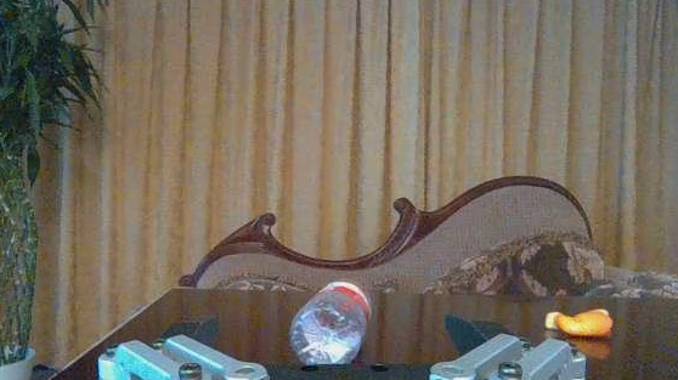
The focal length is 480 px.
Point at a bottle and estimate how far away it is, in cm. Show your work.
Location: (331, 324)
Endpoints: (292, 324), (366, 324)
Span in pixels = 366 - 292 = 74 px
Real span ≈ 7.0 cm
Distance from the camera = focal length · real span / span in pixels = 480 · 7.0 / 74 = 45.4 cm
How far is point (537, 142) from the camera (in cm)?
258.4
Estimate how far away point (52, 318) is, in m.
2.432
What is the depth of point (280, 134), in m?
2.473
